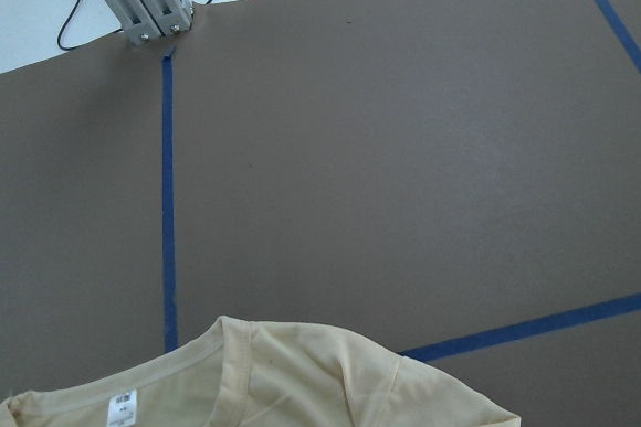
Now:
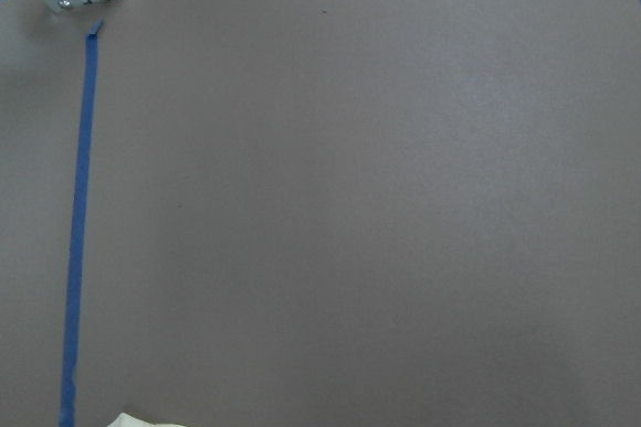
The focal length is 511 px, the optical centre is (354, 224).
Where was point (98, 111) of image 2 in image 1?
[177, 109]
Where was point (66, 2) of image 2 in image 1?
[146, 36]
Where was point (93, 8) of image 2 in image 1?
[166, 39]
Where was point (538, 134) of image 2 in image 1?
[528, 81]
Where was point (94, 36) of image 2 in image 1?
[169, 59]
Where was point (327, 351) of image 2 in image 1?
[383, 251]
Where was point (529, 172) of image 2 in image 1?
[526, 107]
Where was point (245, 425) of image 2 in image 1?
[323, 313]
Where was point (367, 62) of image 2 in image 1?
[388, 50]
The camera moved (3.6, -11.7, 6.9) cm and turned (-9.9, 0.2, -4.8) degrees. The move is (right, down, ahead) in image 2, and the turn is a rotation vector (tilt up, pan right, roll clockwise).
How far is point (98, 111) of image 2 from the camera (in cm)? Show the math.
Match in image 1: (177, 109)
Lens distortion: small
With the camera's turn undone = (177, 109) rotated by (9.9, -0.2, 4.8) degrees = (179, -4)
Parallax in y = -4 - 111 = -115 px
Pixels from centre = -4 - 224 = -228 px
Depth = (focal length · move down - pixels from centre · move ahead) / parallax = (511 · (-11.7) - (-228) · 6.9) / (-115) = (-5978.7 - (-1573.2)) / (-115) = -4405.5 / (-115) = 38.3 cm
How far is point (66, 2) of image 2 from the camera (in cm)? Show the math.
Match in image 1: (146, 36)
Lens distortion: small
With the camera's turn undone = (146, 36) rotated by (9.9, -0.2, 4.8) degrees = (147, -92)
Parallax in y = -92 - 2 = -94 px
Pixels from centre = -92 - 224 = -316 px
Depth = (focal length · move down - pixels from centre · move ahead) / parallax = (511 · (-11.7) - (-316) · 6.9) / (-94) = (-5978.7 - (-2180.4)) / (-94) = -3798.3 / (-94) = 40.4 cm
